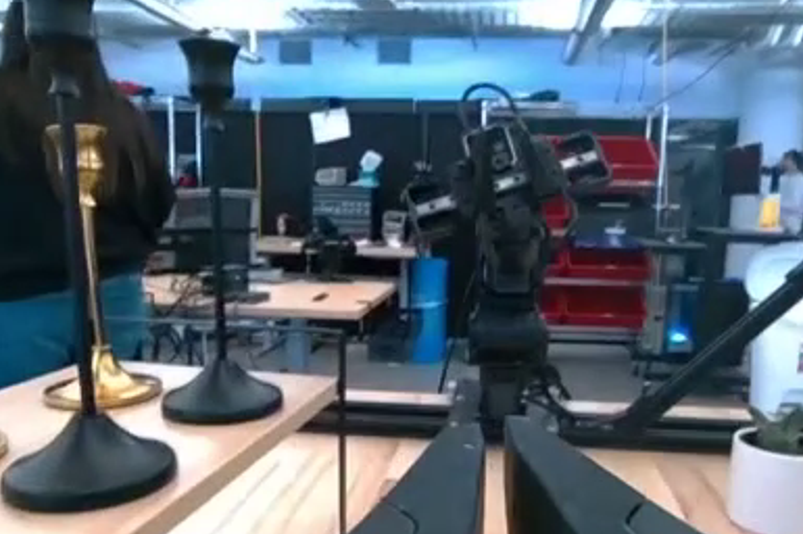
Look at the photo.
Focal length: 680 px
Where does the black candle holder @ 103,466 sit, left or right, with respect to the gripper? left
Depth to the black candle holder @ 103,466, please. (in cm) about 27.6 cm
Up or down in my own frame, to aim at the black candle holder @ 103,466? down
